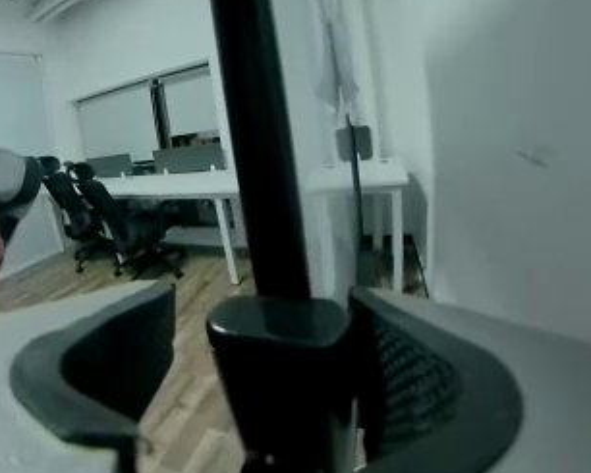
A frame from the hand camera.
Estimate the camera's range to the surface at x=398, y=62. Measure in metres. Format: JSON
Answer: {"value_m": 1.91}
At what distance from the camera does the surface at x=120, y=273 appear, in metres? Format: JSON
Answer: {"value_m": 2.66}
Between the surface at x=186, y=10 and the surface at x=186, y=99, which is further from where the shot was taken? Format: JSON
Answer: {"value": "surface at x=186, y=99"}
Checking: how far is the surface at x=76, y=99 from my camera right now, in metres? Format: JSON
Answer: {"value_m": 2.83}
